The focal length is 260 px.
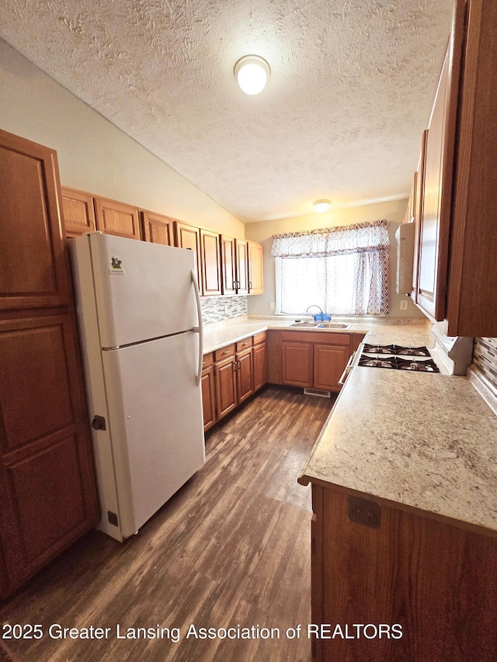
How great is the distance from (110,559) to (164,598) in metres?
0.38

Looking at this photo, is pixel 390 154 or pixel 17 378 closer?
pixel 17 378

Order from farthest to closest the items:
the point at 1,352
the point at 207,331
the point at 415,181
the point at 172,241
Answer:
the point at 207,331 → the point at 172,241 → the point at 415,181 → the point at 1,352

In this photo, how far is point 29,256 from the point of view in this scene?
1.15 meters

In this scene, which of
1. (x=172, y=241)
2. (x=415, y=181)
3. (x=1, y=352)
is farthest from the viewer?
(x=172, y=241)

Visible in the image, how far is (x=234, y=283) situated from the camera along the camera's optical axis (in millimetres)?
3186

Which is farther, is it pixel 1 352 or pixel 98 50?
pixel 98 50

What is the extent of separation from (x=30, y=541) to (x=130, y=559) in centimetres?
47

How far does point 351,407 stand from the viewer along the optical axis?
1.14m

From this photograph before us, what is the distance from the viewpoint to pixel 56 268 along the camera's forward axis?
4.11 feet

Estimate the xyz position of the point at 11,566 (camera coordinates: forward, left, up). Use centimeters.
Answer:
(113, 102, -101)

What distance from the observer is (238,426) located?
2670 millimetres

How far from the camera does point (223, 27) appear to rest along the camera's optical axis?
124 cm

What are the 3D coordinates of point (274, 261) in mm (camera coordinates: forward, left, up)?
(3973, -392, 1054)

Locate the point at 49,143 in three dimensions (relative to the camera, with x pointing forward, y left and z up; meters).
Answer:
(1.58, 1.20, 1.13)

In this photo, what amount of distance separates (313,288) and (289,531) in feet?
9.71

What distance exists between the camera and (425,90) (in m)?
1.59

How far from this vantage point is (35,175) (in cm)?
115

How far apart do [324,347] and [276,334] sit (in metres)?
0.64

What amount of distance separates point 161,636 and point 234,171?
322 cm

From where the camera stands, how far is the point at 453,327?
2.19 ft

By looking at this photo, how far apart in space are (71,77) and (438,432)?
8.40ft

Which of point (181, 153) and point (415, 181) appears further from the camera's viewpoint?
point (181, 153)
